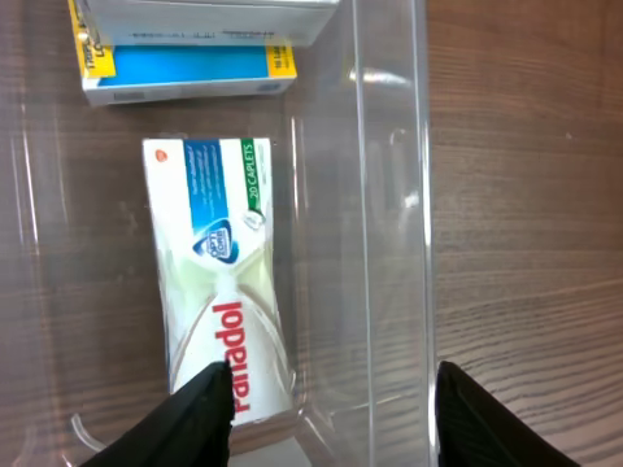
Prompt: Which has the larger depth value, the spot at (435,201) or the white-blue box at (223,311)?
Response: The spot at (435,201).

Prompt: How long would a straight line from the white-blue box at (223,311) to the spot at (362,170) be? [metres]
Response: 0.109 m.

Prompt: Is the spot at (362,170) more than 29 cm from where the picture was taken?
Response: No.

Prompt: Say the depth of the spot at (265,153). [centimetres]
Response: 18.2 cm.

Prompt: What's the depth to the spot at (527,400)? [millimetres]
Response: 280 mm.

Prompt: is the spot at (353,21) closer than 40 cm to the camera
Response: Yes.

